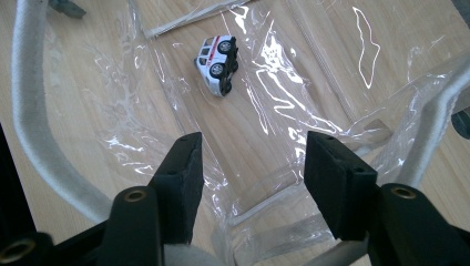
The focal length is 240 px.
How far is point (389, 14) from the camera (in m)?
0.330
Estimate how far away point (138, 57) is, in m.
0.287
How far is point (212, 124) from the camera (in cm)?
27.8
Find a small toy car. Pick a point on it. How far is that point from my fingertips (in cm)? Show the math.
Where the fingertips would meet: pixel (253, 146), depth ≈ 11.2 cm
Small toy car: pixel (216, 63), depth ≈ 24.7 cm
Forward = object depth − fingertip depth = 24.7 − 11.2 = 13.5 cm
Right of the fingertips ≈ -2.7 cm
Down from the fingertips ≈ -7.7 cm
Straight-line distance = √(forward² + right² + down²) = √(13.5² + (-2.7)² + (-7.7)²) = 15.8 cm
